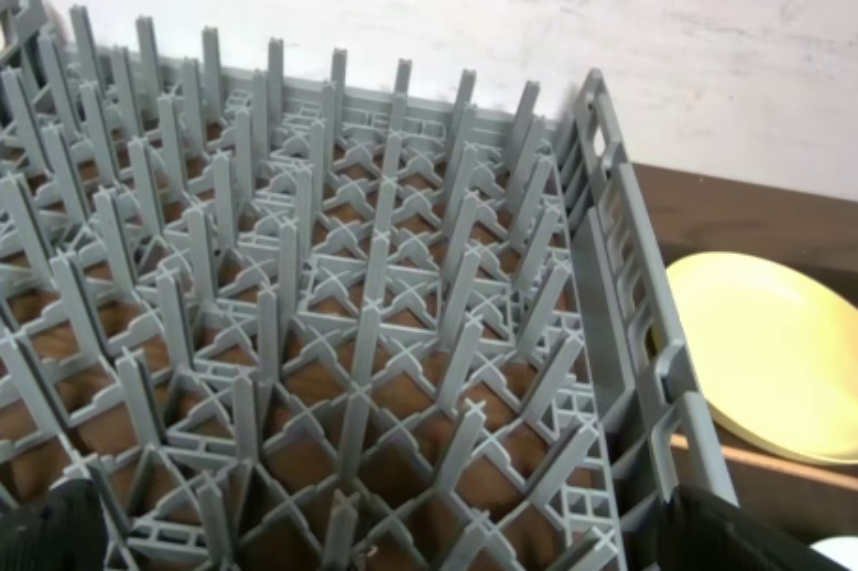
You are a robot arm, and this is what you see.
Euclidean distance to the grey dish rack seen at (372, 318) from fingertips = 22 centimeters
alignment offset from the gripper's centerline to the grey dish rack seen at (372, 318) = left 1 centimeter; down 7 centimeters
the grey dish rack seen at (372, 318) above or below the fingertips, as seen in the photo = above
